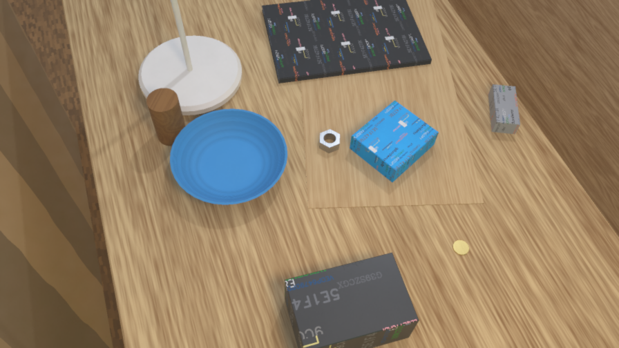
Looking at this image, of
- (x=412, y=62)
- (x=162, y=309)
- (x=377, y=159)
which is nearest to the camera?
(x=162, y=309)

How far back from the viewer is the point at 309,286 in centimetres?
57.1

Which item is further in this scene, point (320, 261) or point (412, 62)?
point (412, 62)

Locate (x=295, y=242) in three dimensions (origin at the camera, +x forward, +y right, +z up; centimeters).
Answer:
(66.2, -1.7, -8.0)

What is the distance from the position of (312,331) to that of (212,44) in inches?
17.78

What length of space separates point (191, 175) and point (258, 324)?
20.5 centimetres

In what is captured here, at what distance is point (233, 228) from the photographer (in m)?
0.669

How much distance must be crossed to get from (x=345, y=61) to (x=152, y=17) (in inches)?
12.05

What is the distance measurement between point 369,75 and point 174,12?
28.3 centimetres

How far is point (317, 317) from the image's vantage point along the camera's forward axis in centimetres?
55.4

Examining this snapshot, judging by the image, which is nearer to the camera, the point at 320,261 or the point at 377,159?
the point at 320,261

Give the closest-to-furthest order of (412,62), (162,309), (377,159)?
(162,309) → (377,159) → (412,62)

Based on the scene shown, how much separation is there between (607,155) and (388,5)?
49.3 centimetres

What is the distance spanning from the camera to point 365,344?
57.5 centimetres

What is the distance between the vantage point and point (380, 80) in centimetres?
80.4

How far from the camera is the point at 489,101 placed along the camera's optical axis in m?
0.786

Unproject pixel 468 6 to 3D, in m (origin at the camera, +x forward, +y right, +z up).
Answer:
(1.313, 0.371, 0.390)

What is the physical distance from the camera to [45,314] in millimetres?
977

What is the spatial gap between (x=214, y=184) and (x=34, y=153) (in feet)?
2.302

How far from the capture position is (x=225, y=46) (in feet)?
2.650

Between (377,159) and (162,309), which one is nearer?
(162,309)

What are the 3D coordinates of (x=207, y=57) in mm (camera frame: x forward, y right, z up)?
(795, -144, 164)

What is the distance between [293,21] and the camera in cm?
85.2
